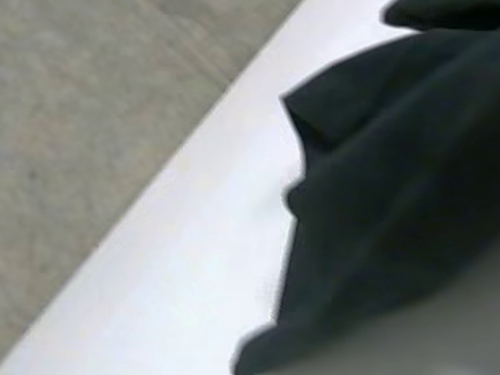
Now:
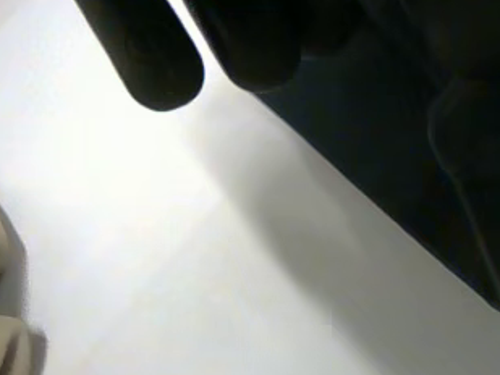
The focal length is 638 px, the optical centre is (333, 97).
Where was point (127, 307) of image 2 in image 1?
out of view
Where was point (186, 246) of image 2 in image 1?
out of view
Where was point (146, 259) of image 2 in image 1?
out of view
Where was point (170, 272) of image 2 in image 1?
out of view
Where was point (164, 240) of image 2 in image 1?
out of view
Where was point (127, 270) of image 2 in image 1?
out of view
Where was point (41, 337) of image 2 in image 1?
out of view
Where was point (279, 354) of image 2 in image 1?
out of view
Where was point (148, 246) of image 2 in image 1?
out of view
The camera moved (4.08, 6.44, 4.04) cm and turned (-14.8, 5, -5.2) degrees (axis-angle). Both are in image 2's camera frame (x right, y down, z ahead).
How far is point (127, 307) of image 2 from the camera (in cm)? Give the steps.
In image 1: out of view, so can't triangulate
Estimated depth ≈ 18.4 cm
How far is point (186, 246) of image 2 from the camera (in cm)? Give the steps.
In image 1: out of view, so can't triangulate
Estimated depth ≈ 18.7 cm
